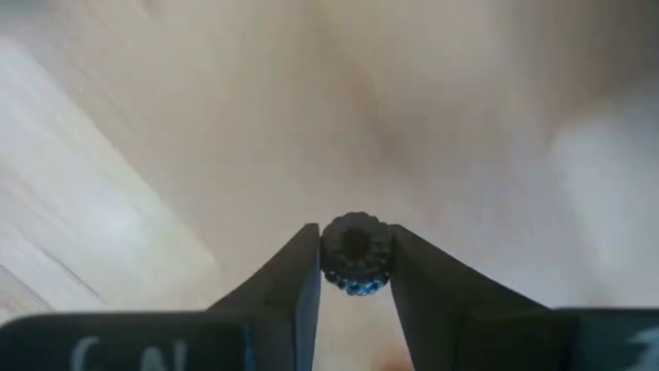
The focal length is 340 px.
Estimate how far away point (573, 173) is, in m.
0.128
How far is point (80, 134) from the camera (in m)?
0.133
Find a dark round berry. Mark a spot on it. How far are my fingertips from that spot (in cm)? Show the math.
Where the fingertips would meet: pixel (361, 241), depth ≈ 10.9 cm
Dark round berry: pixel (355, 246), depth ≈ 9.6 cm
Ahead = object depth - fingertip depth = 9.6 - 10.9 = -1.3 cm
Right of the fingertips ≈ -0.3 cm
Down from the fingertips ≈ -0.1 cm
Distance = sqrt(ahead^2 + right^2 + down^2) = sqrt((-1.3)^2 + (-0.3)^2 + (-0.1)^2) = 1.3 cm
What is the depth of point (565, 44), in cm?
11.2
